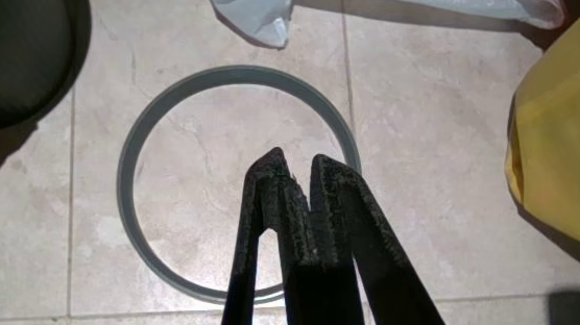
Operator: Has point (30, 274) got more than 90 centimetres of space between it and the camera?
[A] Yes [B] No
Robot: B
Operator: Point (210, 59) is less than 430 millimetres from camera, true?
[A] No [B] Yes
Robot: A
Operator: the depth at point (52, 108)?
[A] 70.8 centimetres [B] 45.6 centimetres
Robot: A
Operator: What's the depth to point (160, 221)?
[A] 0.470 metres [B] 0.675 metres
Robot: B
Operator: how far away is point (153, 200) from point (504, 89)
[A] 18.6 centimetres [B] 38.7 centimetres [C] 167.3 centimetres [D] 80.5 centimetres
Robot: B
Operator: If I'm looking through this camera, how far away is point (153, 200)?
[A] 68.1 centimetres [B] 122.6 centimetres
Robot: A
